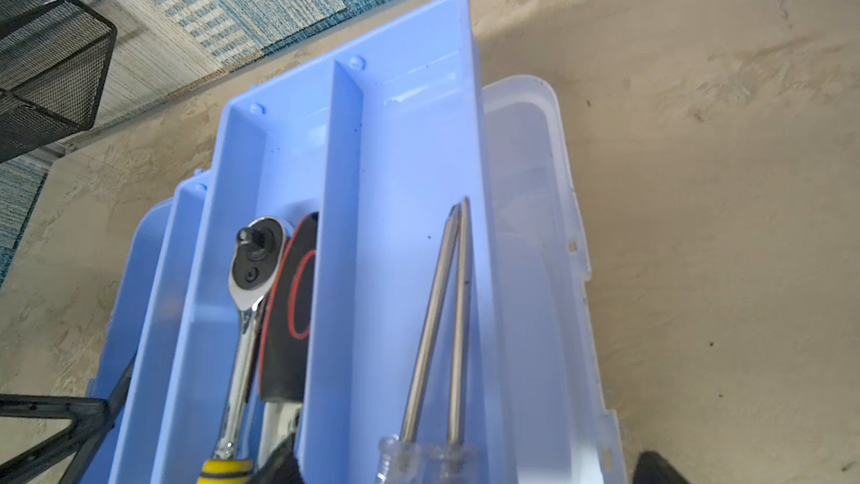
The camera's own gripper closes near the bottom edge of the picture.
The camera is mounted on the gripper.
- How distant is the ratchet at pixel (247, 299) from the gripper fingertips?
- 4.1in
